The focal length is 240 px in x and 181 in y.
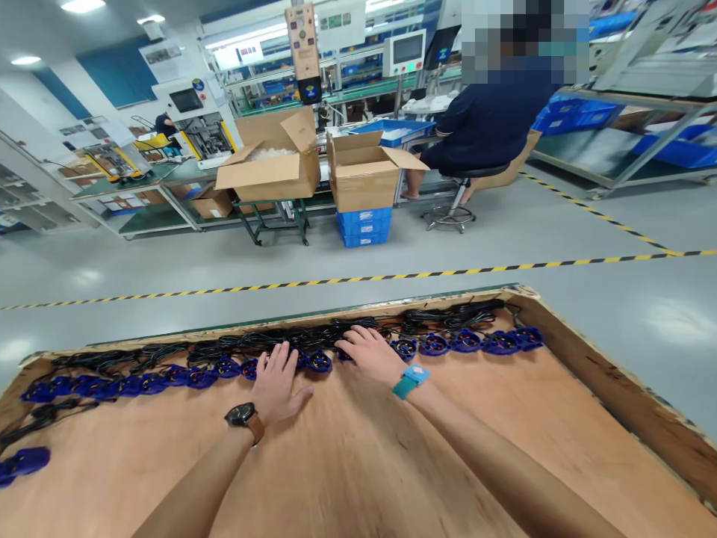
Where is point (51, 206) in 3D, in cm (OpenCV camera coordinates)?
(-391.9, -109.9, 209.9)

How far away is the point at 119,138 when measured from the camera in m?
1.471

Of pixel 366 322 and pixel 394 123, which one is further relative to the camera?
pixel 394 123

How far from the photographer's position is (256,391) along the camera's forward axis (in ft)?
1.340

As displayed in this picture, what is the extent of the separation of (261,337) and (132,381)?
0.329 m

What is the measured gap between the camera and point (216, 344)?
53.0 centimetres

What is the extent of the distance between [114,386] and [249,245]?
184.2cm

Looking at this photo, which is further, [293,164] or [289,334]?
[293,164]

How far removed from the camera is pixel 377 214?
5.821 feet

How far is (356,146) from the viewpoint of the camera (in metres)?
1.679

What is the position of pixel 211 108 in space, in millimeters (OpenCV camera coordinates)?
(-1056, -1580, 1503)

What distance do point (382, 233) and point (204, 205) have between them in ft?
5.765

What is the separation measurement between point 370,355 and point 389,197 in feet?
4.753

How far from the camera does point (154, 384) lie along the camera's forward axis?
0.418 meters

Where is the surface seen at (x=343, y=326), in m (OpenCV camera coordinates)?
(-0.035, 0.173, 0.547)

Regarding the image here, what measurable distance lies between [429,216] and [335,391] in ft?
7.153

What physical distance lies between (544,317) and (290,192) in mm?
1462

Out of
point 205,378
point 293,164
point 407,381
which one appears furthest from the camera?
point 293,164

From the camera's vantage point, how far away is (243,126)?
1.480 metres

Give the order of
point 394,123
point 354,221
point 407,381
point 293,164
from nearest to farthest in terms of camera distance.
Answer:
point 407,381, point 293,164, point 354,221, point 394,123

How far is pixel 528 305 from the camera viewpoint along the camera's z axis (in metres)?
0.630

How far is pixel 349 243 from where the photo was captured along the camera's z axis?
2.048 m

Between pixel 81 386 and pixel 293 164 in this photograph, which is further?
pixel 293 164
